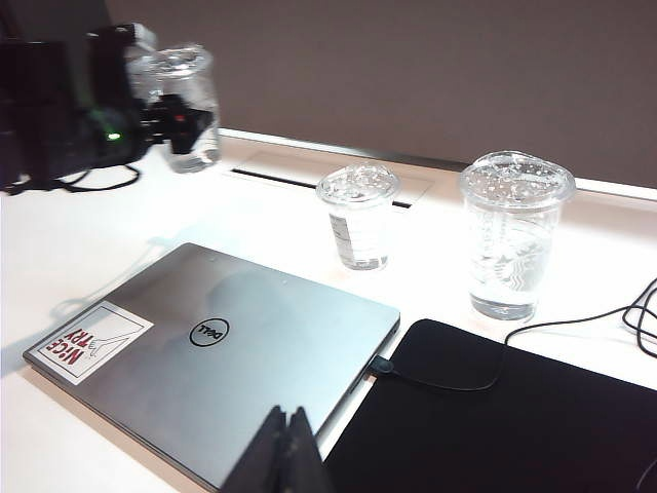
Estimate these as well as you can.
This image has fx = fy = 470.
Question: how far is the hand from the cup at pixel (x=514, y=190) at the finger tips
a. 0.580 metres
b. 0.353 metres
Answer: b

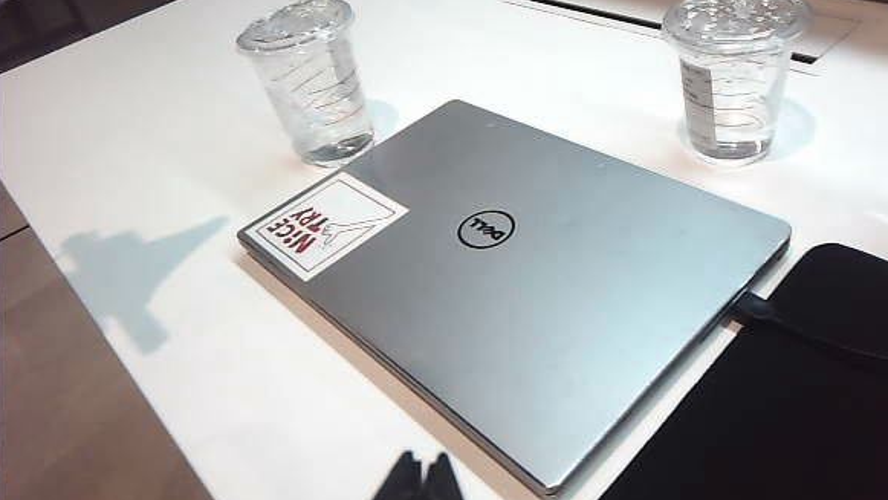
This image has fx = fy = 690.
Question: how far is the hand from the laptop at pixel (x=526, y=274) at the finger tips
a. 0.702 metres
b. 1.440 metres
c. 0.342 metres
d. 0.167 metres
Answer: c

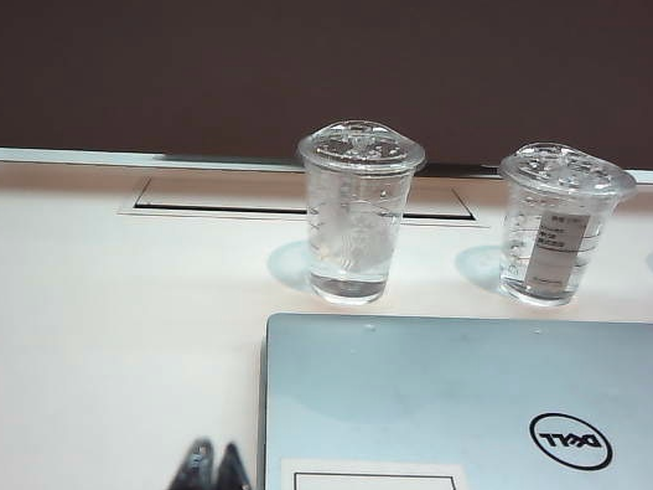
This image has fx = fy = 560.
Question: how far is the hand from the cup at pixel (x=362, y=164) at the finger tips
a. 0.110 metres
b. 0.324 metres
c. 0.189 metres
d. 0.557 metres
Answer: b

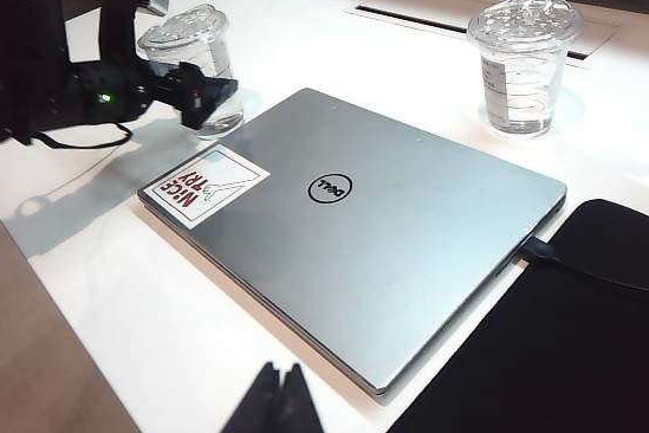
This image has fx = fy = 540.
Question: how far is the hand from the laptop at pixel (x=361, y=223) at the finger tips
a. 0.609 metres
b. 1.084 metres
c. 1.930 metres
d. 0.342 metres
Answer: d

